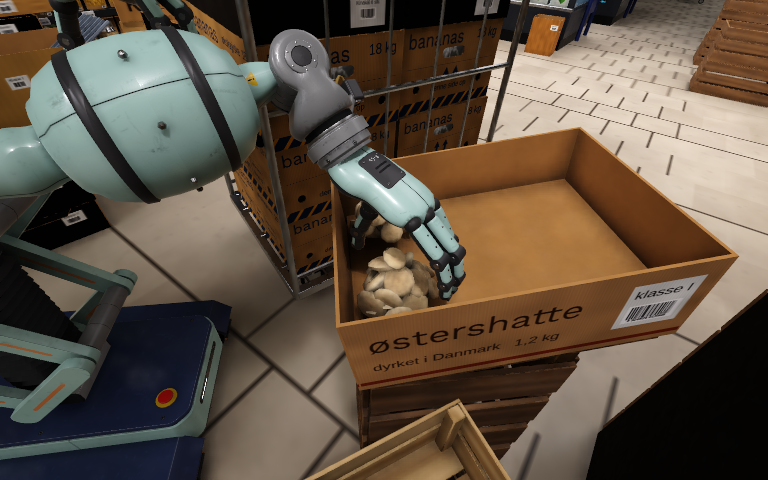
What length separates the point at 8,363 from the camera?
73.0 centimetres

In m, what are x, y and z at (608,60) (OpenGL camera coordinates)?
(2.595, 2.075, -4.079)

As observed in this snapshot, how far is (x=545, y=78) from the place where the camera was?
3485 millimetres

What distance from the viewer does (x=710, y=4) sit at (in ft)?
26.046

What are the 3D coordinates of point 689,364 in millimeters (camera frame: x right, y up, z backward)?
(636, -259, -734)

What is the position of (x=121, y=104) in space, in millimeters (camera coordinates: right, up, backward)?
(-170, 88, -228)

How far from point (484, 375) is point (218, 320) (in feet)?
2.929

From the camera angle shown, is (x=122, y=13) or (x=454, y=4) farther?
(x=122, y=13)

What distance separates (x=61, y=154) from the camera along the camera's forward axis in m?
0.234

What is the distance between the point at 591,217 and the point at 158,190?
21.85 inches

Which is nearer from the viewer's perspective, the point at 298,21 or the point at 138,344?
the point at 298,21

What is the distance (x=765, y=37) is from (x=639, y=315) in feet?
13.895

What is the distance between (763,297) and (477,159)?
55.6 cm

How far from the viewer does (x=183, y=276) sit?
4.631 ft

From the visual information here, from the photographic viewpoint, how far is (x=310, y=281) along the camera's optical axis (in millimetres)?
1213

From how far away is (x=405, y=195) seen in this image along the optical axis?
1.078 feet

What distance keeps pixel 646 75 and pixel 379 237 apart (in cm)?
454.8

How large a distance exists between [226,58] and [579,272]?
46.2 cm

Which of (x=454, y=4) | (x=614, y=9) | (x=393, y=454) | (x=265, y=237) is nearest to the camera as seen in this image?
(x=393, y=454)

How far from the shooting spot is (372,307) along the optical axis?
411 millimetres

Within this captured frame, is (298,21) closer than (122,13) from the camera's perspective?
Yes

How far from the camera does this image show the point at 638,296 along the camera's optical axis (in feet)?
1.218

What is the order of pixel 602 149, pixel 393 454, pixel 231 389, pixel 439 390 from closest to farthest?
pixel 602 149 → pixel 393 454 → pixel 439 390 → pixel 231 389
